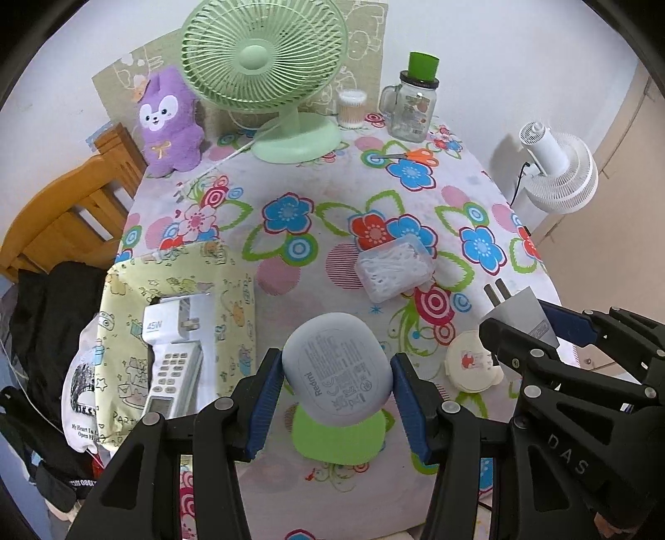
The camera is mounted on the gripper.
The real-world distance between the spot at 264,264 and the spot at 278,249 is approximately 3cm.
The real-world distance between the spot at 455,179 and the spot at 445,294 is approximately 24cm.
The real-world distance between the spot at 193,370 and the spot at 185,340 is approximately 4cm.
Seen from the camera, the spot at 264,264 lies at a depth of 31cm.
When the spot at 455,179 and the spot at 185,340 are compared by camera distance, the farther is the spot at 455,179.
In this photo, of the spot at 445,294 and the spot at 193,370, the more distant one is the spot at 445,294.
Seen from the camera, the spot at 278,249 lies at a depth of 32cm.
